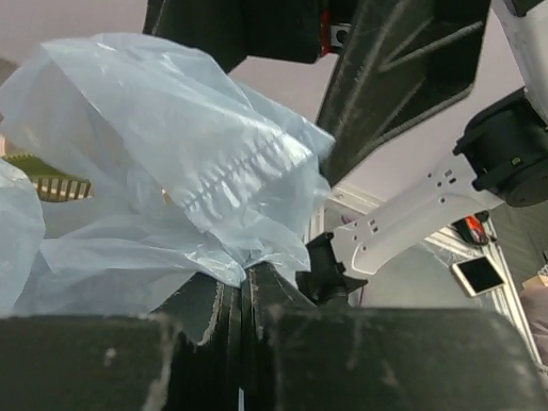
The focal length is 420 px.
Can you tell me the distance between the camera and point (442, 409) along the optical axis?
31 mm

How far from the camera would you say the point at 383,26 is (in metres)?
0.11

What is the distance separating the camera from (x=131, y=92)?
10.9 cm

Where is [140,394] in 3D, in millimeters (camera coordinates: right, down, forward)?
(-10, 14, 30)

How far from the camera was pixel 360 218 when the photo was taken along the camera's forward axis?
53.6cm

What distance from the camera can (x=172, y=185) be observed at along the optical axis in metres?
0.11

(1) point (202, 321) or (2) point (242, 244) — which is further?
(2) point (242, 244)

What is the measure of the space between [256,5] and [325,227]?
25.34 inches

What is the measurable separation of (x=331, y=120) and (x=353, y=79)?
0.01m

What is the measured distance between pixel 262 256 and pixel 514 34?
0.28m

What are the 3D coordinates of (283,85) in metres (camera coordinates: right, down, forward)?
(0.015, -0.208, 0.722)

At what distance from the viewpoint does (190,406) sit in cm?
4.6

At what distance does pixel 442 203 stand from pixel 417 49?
1.190 ft

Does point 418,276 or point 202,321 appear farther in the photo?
point 418,276

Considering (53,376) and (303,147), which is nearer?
(53,376)

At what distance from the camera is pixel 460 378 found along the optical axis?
3.2 centimetres

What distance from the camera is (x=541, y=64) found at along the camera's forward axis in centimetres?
30.4

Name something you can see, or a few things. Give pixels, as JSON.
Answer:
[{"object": "film", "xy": [173, 170]}]
